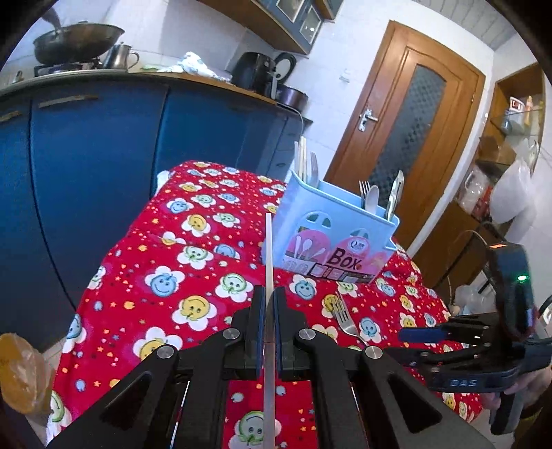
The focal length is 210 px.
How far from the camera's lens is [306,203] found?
226 millimetres

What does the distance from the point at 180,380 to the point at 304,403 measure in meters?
0.129

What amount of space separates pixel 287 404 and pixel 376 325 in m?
0.161

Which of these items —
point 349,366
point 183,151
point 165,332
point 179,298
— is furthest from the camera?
point 183,151

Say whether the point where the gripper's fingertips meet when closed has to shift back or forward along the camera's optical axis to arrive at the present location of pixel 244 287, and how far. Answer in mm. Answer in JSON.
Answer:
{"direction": "forward", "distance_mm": 93}

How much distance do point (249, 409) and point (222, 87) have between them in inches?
29.96

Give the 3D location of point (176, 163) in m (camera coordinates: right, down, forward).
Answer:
(-0.316, -0.245, 0.634)

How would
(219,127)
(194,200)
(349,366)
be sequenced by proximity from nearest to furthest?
(349,366) → (194,200) → (219,127)

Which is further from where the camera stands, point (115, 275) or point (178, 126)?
point (178, 126)

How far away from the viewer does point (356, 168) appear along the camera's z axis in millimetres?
1403

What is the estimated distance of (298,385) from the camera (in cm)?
15.0

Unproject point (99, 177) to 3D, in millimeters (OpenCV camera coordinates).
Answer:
(-438, -150, 396)

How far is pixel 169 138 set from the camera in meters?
0.543

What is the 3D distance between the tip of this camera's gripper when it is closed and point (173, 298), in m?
0.106

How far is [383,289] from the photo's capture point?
30.4cm

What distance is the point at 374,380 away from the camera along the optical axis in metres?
0.051

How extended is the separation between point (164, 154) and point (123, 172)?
0.148m

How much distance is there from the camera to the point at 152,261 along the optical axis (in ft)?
0.659

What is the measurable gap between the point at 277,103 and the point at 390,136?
808 millimetres

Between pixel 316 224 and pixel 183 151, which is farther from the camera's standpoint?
pixel 183 151

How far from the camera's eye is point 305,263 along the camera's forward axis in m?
0.266

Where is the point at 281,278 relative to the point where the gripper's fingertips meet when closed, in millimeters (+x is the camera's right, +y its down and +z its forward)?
(12, 15, 121)

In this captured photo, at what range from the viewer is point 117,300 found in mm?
147

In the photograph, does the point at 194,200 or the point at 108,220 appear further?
the point at 108,220

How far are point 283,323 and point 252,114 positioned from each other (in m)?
0.944

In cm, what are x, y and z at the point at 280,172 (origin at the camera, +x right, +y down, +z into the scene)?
(6.6, -47.0, 153.1)

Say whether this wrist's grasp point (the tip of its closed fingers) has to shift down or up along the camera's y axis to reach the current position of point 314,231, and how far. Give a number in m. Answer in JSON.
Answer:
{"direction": "up", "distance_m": 0.040}
